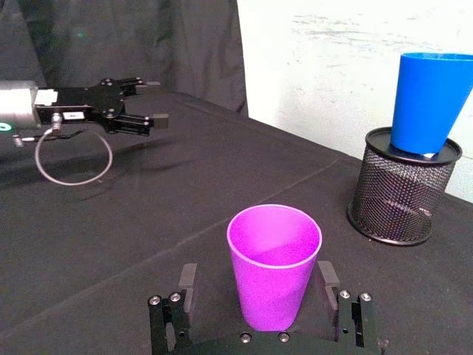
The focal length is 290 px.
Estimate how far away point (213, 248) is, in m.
0.300
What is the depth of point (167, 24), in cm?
80.5
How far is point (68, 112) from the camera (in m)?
0.346
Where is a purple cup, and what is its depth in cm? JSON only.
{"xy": [275, 240], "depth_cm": 23.5}
